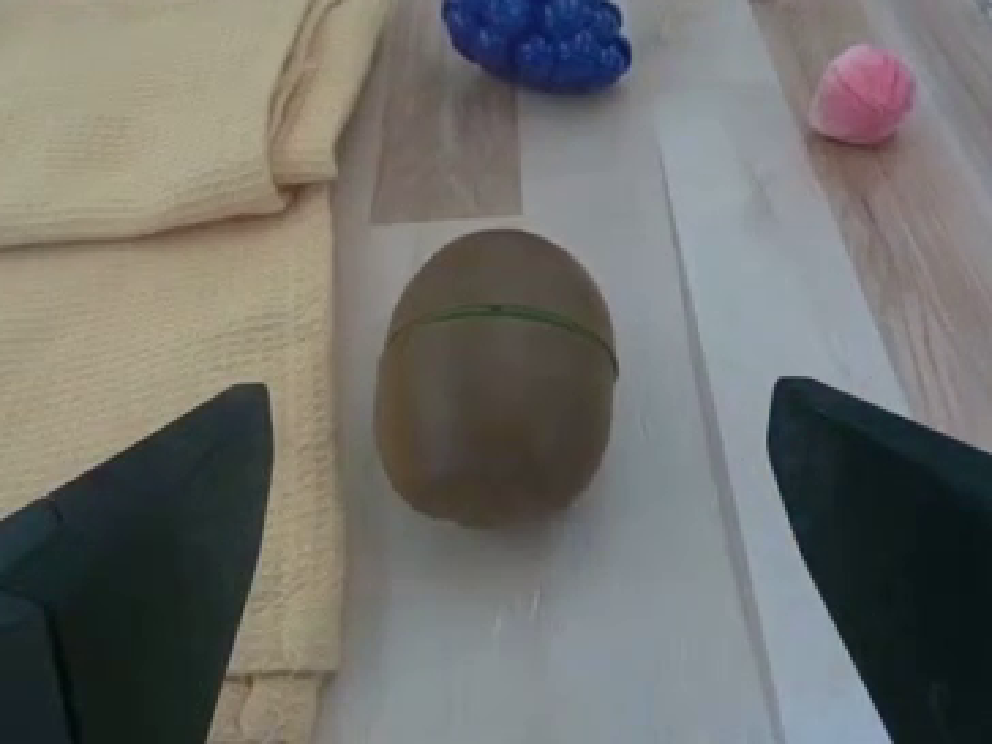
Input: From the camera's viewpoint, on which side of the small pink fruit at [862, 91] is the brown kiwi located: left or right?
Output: Left
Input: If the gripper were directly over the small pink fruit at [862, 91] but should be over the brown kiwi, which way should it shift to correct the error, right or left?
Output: Left
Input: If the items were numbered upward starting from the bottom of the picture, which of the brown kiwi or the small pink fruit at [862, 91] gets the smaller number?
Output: The brown kiwi
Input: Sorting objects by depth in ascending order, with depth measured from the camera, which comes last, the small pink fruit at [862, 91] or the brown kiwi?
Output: The small pink fruit
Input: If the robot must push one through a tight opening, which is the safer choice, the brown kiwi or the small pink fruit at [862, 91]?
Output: The small pink fruit
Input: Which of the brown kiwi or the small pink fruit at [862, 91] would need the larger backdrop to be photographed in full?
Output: The brown kiwi
